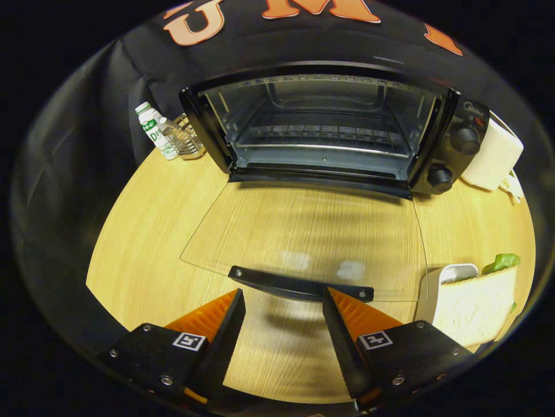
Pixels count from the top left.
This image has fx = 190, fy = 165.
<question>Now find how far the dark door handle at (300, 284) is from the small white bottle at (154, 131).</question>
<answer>43 centimeters.</answer>
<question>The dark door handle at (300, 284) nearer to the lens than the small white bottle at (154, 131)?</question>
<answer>Yes.</answer>
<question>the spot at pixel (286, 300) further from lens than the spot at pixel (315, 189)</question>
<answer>No.</answer>
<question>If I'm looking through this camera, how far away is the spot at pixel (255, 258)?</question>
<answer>25 centimeters.</answer>
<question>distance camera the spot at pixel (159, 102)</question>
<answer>64 centimeters.</answer>
